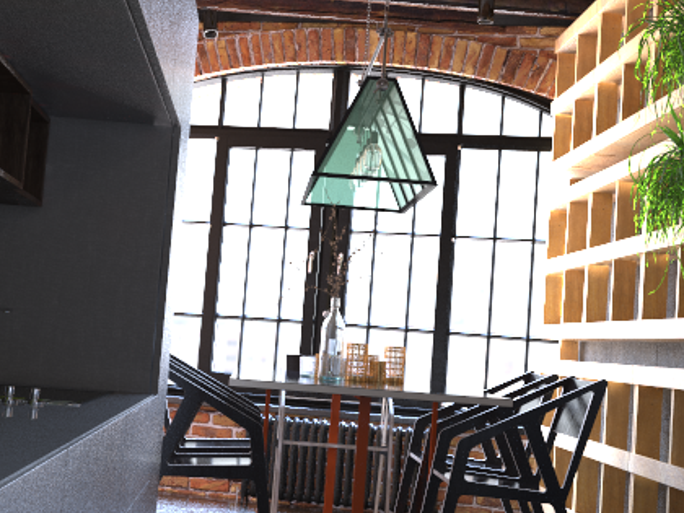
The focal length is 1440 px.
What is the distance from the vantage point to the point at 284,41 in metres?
8.01

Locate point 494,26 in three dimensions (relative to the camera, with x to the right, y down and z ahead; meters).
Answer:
(0.82, -1.24, 7.76)

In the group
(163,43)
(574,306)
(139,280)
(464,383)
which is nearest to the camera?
(163,43)

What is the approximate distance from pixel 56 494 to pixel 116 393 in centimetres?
181

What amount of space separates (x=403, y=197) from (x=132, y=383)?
254 cm

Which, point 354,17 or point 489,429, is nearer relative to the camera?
point 489,429

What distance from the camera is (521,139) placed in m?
7.79

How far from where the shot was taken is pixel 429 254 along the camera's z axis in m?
45.3

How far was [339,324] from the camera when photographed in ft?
17.5

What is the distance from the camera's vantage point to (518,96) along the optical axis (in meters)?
7.75

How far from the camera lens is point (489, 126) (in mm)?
45484

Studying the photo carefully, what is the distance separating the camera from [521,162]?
4530cm

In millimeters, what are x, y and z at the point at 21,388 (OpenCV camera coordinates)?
(-793, 326, 3592)

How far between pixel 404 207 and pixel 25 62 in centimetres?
325

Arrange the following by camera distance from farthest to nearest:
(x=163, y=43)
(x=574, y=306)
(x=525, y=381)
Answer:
(x=574, y=306) → (x=525, y=381) → (x=163, y=43)

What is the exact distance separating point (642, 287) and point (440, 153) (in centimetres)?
250

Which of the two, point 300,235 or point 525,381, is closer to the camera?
point 525,381

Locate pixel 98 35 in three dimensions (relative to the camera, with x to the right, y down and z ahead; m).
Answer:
(-0.47, -0.42, 2.74)

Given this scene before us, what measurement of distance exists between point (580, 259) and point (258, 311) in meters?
38.6

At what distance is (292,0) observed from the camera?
7.71 metres

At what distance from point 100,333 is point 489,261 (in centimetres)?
4168

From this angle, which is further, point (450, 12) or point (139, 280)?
point (450, 12)

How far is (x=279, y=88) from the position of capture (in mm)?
45367
